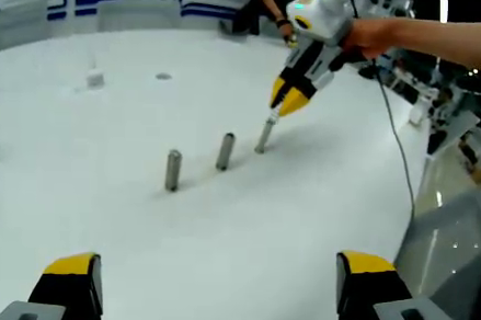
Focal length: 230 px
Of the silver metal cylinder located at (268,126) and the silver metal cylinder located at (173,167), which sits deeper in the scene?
Farther: the silver metal cylinder located at (268,126)
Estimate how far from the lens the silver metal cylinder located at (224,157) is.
The depth is 30.9 cm.
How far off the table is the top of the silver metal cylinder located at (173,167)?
Its top is 5.6 cm up.
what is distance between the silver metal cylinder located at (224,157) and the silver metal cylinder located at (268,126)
It's about 9.0 cm.
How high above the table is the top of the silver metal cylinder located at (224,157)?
It reaches 5.4 cm.
